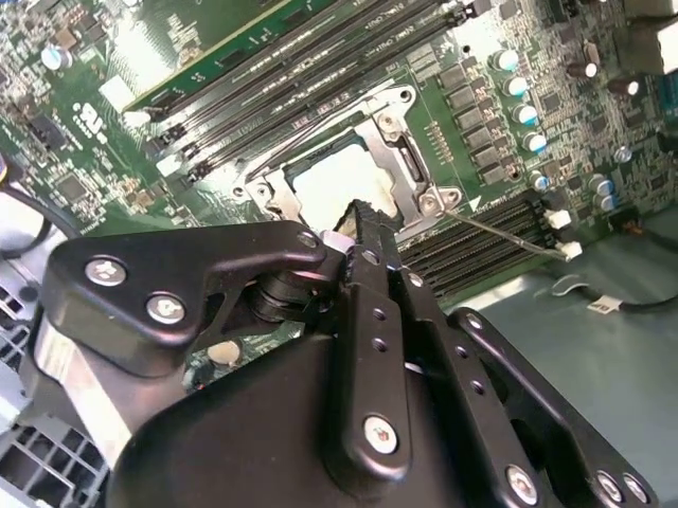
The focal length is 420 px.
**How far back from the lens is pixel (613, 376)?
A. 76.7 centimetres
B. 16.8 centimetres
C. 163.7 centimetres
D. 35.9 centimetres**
B. 16.8 centimetres

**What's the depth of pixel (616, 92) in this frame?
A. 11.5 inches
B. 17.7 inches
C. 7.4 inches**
C. 7.4 inches

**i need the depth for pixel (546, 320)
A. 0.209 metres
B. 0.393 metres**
A. 0.209 metres

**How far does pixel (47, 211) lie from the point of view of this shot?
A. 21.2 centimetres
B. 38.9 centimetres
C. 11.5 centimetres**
A. 21.2 centimetres

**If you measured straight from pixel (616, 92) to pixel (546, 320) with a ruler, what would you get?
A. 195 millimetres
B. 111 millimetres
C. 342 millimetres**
B. 111 millimetres

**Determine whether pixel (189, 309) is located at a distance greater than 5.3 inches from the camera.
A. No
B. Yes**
A. No

